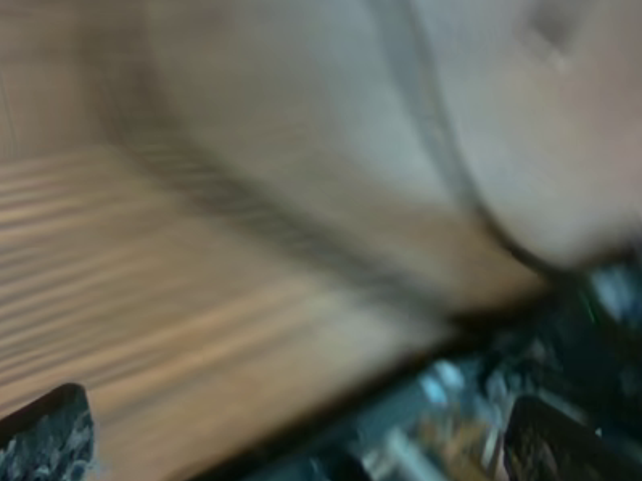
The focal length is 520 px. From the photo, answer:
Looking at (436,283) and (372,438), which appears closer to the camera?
(436,283)

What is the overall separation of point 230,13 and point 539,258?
339 millimetres

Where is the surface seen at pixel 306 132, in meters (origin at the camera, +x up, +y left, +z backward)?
(0.046, 0.006, -0.221)

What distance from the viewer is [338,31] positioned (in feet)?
0.67

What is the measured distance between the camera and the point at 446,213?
31.4cm

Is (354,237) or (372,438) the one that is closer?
(354,237)

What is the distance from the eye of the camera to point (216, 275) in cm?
23.8

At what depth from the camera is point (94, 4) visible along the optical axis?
15.0cm

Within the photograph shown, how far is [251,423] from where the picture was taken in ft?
1.06

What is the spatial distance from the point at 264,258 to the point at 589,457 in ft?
0.62

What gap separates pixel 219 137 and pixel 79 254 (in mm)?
69

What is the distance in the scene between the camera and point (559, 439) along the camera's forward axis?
8.0 centimetres

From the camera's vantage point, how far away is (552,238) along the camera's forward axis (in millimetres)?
419

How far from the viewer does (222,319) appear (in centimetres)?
25.5

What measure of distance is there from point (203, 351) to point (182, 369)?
0.044 feet

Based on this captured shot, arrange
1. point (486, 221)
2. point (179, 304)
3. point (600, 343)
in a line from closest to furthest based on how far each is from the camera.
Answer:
point (179, 304) < point (486, 221) < point (600, 343)

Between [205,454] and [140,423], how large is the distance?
0.207 ft

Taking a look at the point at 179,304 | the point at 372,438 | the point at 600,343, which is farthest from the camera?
the point at 600,343

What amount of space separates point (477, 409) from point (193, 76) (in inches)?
14.36

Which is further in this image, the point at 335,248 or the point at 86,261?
the point at 335,248

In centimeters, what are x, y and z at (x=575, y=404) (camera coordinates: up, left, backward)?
(-12.9, -20.0, -41.6)

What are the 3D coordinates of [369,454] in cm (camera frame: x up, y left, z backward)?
(-15.3, -3.4, -37.6)

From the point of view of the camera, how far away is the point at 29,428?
0.242 ft
